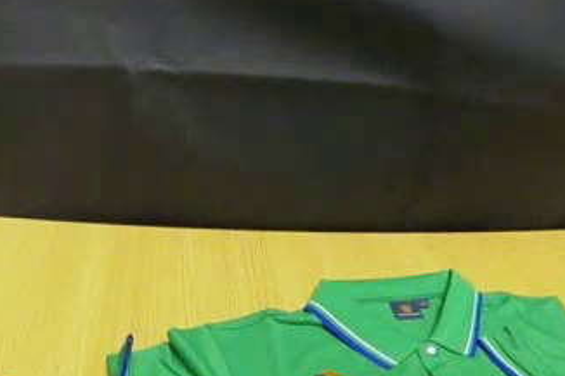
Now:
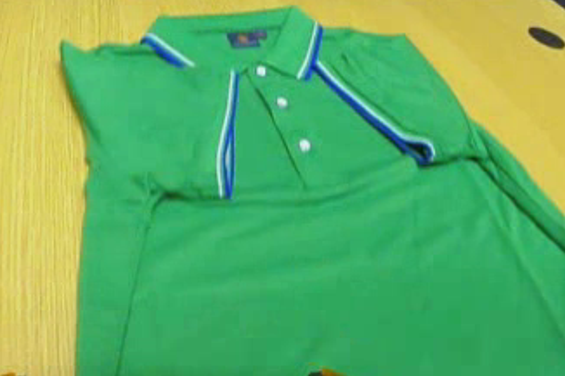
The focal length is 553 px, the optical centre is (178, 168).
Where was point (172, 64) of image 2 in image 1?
[340, 340]
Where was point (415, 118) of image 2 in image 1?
out of view
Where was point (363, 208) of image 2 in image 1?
out of view
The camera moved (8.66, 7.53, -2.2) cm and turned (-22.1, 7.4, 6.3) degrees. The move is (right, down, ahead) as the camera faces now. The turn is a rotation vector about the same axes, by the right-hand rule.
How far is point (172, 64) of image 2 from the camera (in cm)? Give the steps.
Same point in image 1: (340, 340)
Lens distortion: too large to triangulate
Depth: about 47.6 cm
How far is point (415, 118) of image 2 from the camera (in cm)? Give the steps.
Same point in image 1: out of view, so can't triangulate
Depth: about 41.2 cm
